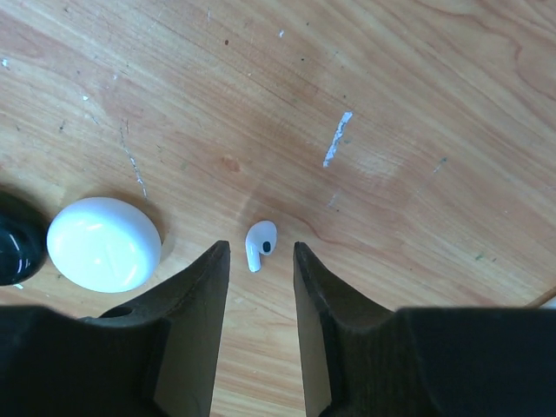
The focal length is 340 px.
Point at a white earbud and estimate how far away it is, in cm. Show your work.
Location: (261, 238)
Edge pixels: (246, 246), (274, 246)
Span in pixels = 274 − 246 = 28 px
Real span ≈ 1.4 cm
Depth = focal length × real span / span in pixels = 340 × 1.4 / 28 = 17.0 cm
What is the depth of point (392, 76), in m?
0.13
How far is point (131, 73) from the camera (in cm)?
13.0
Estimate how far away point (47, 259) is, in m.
0.17
